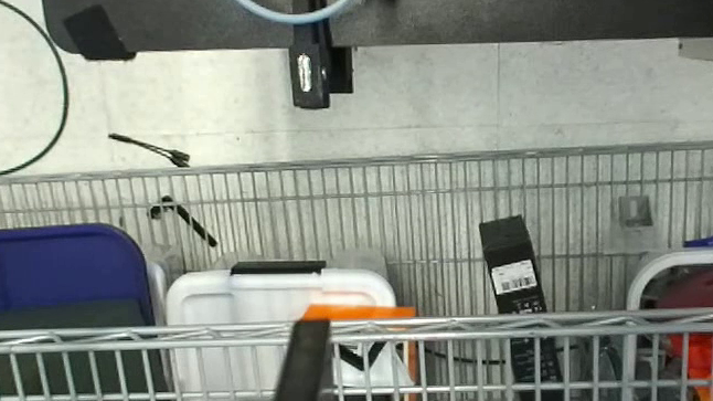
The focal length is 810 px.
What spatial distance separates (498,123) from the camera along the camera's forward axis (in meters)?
1.235

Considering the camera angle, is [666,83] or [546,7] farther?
[666,83]

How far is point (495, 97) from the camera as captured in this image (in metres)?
1.229

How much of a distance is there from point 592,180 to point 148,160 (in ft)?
2.290

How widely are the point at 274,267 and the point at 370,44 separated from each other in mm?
599

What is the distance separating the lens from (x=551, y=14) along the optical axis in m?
0.453

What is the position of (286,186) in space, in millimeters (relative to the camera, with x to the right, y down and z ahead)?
(-108, -21, 1276)

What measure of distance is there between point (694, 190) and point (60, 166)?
99.6cm

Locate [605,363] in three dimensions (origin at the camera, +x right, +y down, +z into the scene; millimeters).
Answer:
(342, 224, 1080)

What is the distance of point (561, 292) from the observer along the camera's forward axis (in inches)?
47.26

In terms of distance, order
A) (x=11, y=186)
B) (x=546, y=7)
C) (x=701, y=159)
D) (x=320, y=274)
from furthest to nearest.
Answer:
1. (x=11, y=186)
2. (x=701, y=159)
3. (x=320, y=274)
4. (x=546, y=7)

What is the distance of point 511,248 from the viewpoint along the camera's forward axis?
40.97 inches

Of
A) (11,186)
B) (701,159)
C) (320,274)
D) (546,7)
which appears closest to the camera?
(546,7)

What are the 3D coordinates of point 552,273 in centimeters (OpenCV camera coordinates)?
(29.5, 11.0, 119.7)

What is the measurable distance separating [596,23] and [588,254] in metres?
0.785

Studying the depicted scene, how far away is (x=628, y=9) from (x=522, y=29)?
0.058m

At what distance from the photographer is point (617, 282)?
1188 millimetres

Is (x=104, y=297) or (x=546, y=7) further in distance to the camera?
(x=104, y=297)

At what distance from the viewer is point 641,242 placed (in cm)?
117.6

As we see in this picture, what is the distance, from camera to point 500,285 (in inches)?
40.61

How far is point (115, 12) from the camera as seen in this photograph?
492 mm

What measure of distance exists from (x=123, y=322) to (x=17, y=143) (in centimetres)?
53.3
